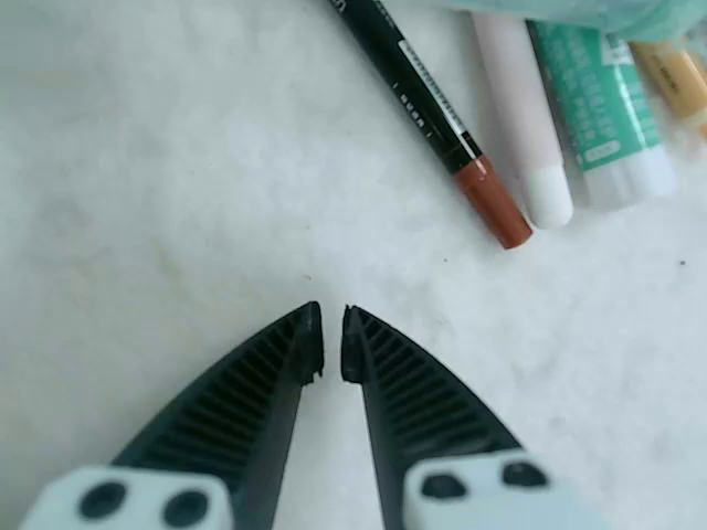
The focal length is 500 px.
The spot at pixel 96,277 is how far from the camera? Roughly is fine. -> 6 inches
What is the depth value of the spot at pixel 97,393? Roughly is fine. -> 6 inches
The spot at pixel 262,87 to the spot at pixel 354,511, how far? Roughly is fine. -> 6 inches
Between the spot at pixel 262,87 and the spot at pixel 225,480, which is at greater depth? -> The spot at pixel 262,87
